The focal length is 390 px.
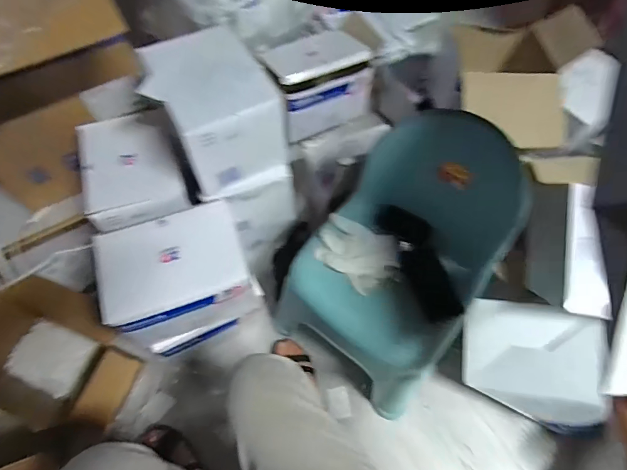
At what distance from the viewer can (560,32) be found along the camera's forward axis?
37.62 inches

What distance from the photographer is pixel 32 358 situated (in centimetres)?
94.0

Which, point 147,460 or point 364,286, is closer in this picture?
point 147,460

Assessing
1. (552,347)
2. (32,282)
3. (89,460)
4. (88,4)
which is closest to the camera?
(89,460)

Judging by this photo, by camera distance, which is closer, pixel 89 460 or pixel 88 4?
pixel 89 460

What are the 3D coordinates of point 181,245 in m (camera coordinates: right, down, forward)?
(-0.260, 0.022, 0.779)

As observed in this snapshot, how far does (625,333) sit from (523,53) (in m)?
0.940

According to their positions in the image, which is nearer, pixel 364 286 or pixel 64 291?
pixel 364 286

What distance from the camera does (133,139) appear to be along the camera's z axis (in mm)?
913

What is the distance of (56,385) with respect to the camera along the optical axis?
900 millimetres

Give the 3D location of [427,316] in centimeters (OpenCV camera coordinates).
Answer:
(20.8, 15.0, 72.2)

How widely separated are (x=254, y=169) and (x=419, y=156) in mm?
327

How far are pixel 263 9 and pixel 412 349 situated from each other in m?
0.888

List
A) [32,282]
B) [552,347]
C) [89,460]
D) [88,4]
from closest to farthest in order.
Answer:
1. [89,460]
2. [88,4]
3. [552,347]
4. [32,282]

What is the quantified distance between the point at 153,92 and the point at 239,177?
0.702ft

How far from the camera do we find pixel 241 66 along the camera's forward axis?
2.351ft

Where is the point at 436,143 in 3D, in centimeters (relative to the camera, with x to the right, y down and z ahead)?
(22.8, -17.0, 73.1)

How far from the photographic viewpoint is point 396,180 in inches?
31.03

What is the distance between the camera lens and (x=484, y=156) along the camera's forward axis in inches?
26.85

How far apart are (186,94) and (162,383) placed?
663mm

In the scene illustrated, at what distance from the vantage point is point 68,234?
108.5 cm

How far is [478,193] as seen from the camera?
0.700m

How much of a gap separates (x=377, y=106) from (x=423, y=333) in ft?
2.729
